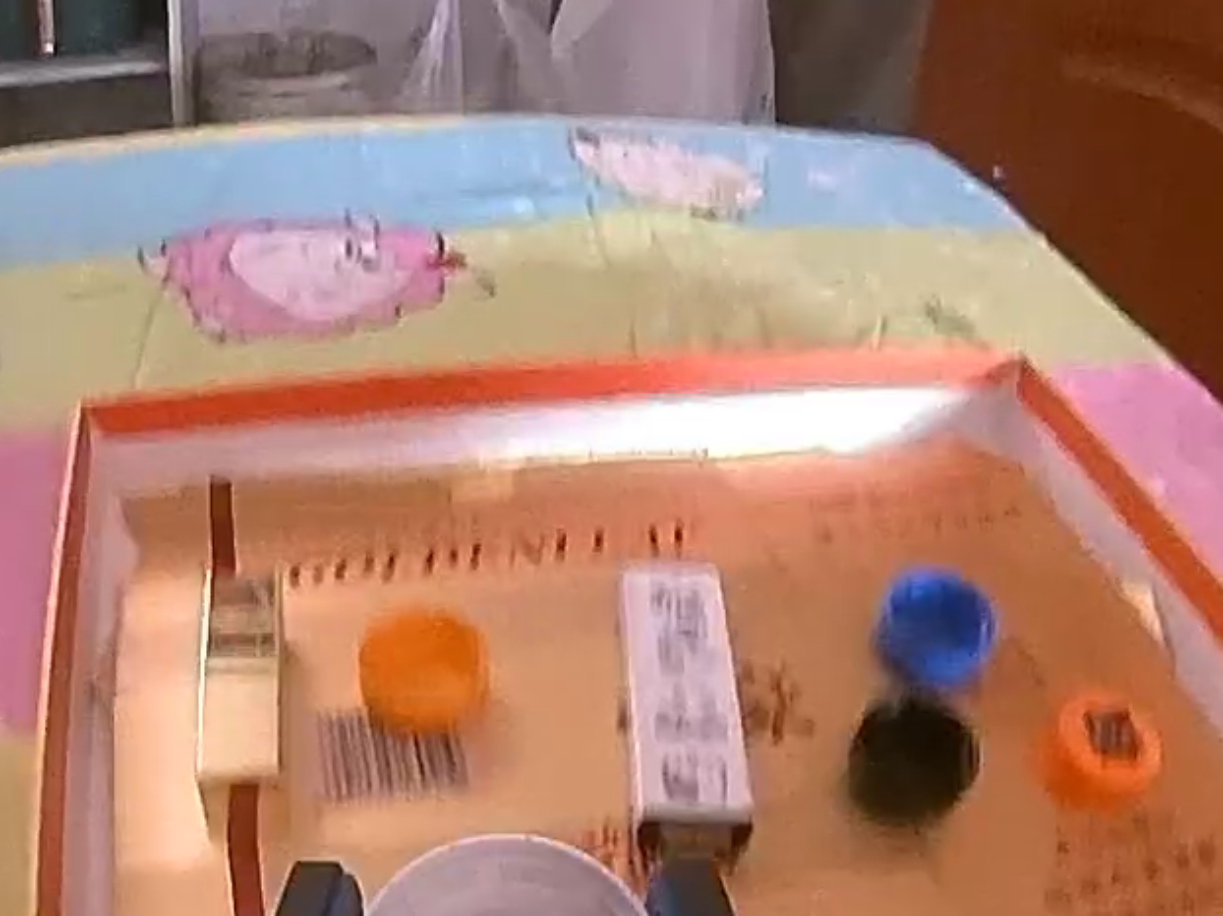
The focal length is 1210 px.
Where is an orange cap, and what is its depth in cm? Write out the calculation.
Location: (423, 671)
Endpoints: (356, 671), (490, 671)
Size in pixels = 490 − 356 = 134 px
Real size ≈ 3.0 cm
Depth = focal length × real size ÷ size in pixels = 1210 × 3.0 ÷ 134 = 27.1 cm
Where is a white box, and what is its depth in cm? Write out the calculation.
Location: (683, 710)
Endpoints: (624, 719), (741, 707)
Size in pixels = √((741 − 624)² + (719 − 707)²) = 118 px
Real size ≈ 2.7 cm
Depth = focal length × real size ÷ size in pixels = 1210 × 2.7 ÷ 118 = 27.7 cm
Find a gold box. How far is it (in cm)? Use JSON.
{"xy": [238, 687], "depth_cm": 25.6}
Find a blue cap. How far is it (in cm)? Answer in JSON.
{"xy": [932, 622], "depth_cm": 29.5}
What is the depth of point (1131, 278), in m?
0.801
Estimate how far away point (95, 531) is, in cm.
30.6
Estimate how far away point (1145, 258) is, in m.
0.783
